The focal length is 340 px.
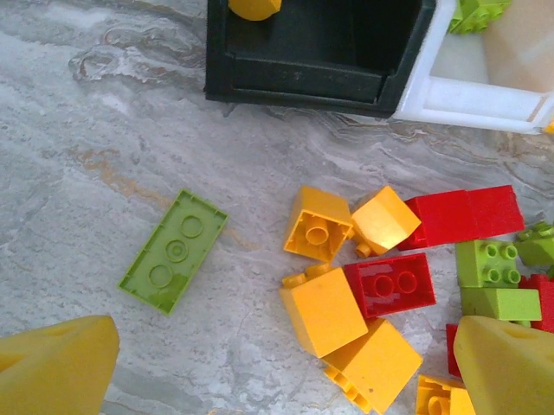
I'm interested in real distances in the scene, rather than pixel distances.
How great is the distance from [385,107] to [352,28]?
0.087 meters

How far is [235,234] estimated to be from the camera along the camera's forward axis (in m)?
0.210

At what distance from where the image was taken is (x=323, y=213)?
0.193m

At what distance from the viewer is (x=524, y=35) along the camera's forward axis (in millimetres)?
253

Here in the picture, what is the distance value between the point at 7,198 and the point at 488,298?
29.0 centimetres

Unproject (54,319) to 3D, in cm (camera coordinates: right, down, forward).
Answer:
(-12.0, 5.9, 17.8)

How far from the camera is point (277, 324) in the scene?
0.669 ft

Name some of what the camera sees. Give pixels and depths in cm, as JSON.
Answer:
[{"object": "marble table", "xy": [103, 130], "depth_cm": 20.5}, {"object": "black bin", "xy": [294, 79], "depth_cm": 19.8}]

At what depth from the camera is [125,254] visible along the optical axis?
193 mm

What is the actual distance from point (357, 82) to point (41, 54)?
0.637 feet

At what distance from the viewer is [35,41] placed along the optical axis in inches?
8.13

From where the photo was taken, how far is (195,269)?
0.632 feet

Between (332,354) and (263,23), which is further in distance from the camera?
(263,23)

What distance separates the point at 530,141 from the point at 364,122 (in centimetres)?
15.2

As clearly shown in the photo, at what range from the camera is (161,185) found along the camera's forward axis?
0.206m

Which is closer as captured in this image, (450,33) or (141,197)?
(141,197)

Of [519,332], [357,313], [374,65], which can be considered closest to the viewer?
[519,332]

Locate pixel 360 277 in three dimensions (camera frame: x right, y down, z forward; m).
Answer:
(0.046, 0.040, 0.197)
